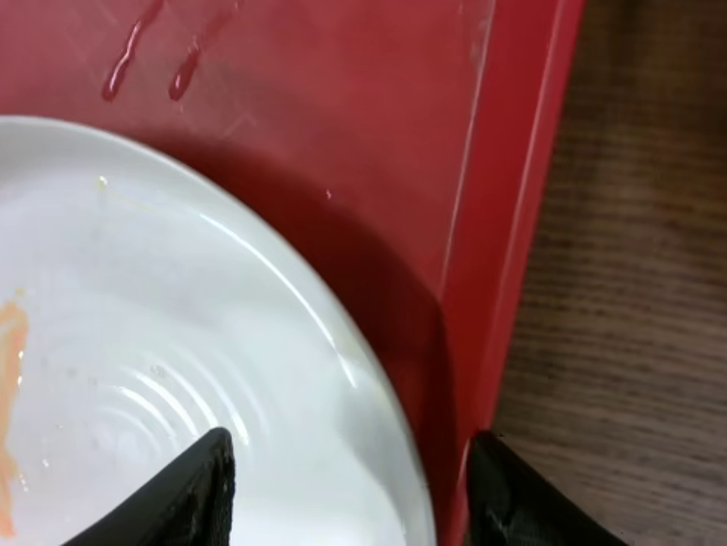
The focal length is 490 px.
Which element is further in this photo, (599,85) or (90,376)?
(90,376)

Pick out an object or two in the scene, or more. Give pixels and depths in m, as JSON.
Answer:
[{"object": "white plate", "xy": [97, 304], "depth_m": 0.123}]

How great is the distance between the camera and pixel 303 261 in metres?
0.110

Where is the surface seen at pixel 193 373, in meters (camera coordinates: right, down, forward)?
(-0.042, 0.025, 0.120)

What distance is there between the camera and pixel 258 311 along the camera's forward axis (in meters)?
0.114

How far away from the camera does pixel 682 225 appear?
10.0 centimetres

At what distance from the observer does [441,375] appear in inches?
4.55

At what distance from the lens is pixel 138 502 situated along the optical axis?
64 millimetres

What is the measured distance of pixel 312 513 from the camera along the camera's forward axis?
12.3 cm

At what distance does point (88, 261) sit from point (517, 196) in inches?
4.10

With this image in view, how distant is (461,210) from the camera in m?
0.108

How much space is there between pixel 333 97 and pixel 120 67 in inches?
2.18

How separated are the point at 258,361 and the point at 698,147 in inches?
4.05

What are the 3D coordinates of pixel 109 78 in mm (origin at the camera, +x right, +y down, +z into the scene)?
(-63, -49, 120)

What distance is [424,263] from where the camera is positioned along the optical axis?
4.40 inches

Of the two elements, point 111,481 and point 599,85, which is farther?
point 111,481

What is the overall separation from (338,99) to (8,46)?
91 mm
